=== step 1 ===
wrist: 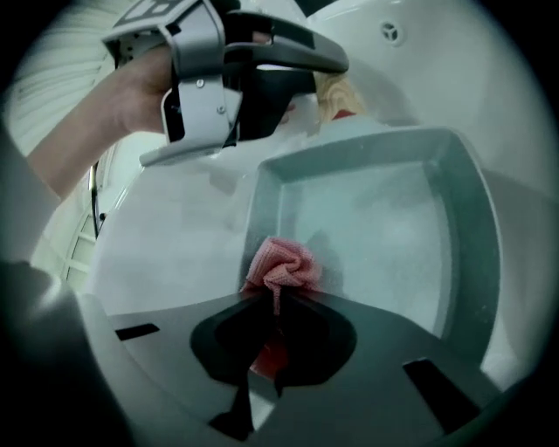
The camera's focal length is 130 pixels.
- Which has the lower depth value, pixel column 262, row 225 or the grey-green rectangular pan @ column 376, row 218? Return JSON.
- {"answer": "grey-green rectangular pan @ column 376, row 218"}
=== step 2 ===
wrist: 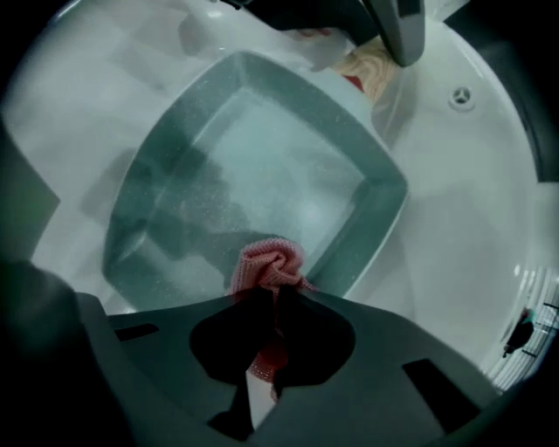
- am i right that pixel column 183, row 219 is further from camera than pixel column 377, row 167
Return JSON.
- {"answer": true}
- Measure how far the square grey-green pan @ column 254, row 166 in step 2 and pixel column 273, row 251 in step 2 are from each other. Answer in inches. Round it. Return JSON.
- {"answer_in": 3}
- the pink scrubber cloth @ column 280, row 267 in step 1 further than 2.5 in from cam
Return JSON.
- {"answer": true}
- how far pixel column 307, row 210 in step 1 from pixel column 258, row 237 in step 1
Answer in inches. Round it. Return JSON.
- {"answer_in": 2}
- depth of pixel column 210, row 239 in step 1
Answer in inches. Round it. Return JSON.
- {"answer_in": 7}
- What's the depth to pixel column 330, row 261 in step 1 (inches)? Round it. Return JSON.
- {"answer_in": 4}
